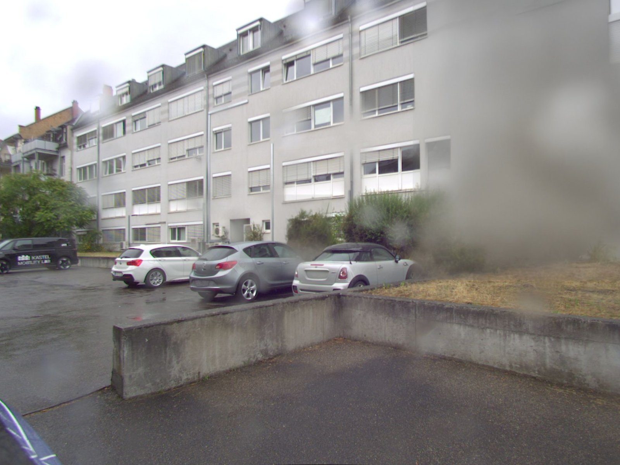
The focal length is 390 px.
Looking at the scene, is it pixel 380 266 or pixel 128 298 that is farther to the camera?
pixel 128 298

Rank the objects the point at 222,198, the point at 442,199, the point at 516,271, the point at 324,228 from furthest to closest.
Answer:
the point at 222,198
the point at 324,228
the point at 442,199
the point at 516,271

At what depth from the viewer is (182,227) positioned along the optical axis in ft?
93.1

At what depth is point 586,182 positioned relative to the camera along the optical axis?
13.6 meters

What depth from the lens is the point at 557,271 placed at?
868 centimetres

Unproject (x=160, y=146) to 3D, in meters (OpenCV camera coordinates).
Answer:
(-11.53, -6.46, 30.28)

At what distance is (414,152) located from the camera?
2150cm

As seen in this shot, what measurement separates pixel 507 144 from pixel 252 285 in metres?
11.8

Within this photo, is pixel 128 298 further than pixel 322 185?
No

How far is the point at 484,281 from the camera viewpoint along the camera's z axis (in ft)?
23.8

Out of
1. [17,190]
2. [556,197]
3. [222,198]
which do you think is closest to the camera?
[556,197]

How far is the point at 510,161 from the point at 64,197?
34109 millimetres

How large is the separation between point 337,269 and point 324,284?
18.8 inches

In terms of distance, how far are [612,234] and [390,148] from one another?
31.0 ft

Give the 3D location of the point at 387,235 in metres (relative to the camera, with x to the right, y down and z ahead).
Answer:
(2.67, 0.08, 13.11)

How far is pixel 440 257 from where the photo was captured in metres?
12.7

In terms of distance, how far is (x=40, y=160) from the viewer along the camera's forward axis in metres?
43.2

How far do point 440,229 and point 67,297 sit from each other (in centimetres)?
1393

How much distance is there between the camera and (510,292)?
18.3 ft

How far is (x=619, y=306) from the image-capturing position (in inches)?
173

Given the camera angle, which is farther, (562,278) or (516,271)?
(516,271)

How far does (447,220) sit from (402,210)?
4.64 metres

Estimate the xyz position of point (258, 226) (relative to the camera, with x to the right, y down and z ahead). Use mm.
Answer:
(-3044, -332, 23084)
